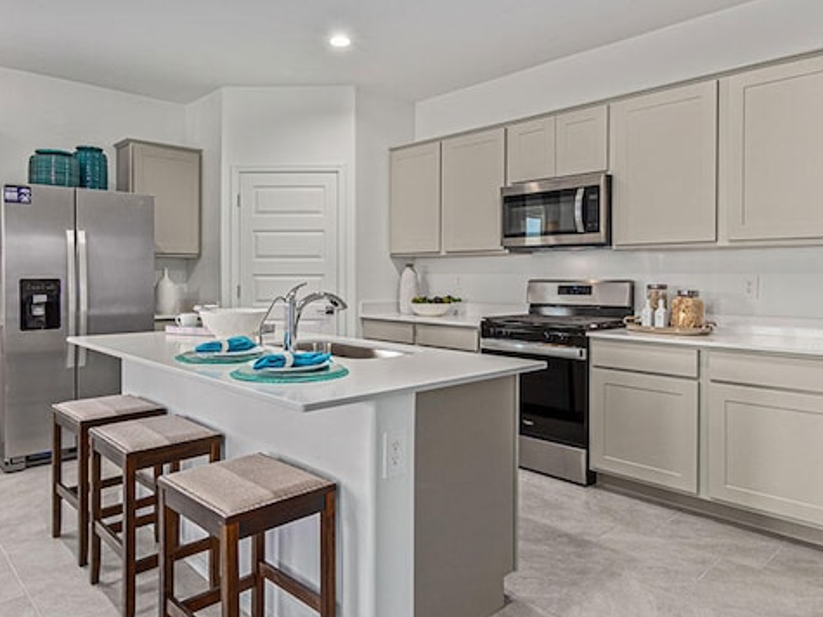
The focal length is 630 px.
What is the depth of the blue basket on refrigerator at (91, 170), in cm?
455.9
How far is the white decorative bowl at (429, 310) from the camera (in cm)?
482.4
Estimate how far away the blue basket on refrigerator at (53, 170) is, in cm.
434.4
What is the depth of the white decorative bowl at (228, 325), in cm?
252.9
